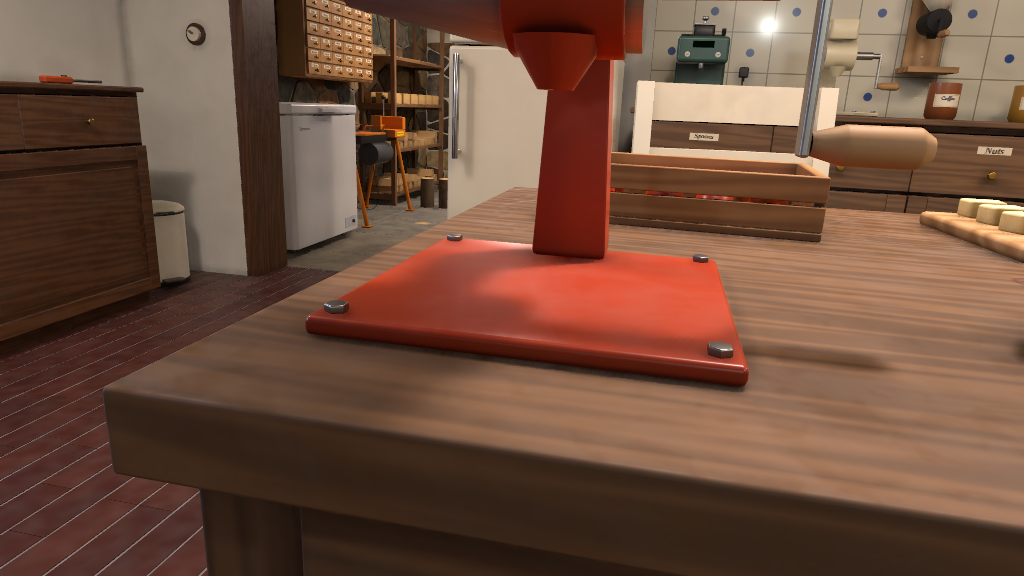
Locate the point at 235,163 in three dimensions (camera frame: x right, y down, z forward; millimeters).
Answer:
(-1346, -606, 3215)

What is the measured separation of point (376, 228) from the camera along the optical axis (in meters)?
4.73

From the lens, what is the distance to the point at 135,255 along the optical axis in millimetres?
2731

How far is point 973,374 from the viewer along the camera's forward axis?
14.03 inches

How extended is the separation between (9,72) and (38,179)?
0.72 meters

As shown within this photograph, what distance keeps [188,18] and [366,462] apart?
3425 mm

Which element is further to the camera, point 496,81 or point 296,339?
point 496,81

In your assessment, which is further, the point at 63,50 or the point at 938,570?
the point at 63,50

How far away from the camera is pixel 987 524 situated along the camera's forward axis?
22.5cm

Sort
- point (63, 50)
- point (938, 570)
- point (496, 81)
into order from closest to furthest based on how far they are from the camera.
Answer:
point (938, 570) → point (496, 81) → point (63, 50)

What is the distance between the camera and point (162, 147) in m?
3.28

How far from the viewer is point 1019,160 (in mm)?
1946

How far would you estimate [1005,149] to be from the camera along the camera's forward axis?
1946 mm

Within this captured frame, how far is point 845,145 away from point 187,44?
11.173ft

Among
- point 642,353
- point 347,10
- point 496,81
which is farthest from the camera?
point 347,10

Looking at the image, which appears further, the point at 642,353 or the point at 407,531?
the point at 642,353

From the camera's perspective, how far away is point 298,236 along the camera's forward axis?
148.45 inches

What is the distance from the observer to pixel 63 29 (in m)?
2.86

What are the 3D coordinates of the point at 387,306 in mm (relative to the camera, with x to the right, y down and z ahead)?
(-74, 11, 392)

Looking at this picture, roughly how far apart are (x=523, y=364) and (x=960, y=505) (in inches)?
7.57

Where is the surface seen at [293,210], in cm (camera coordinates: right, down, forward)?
(-123.0, -43.6, 371.6)

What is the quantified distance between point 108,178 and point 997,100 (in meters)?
3.37

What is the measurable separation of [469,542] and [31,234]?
2579 millimetres
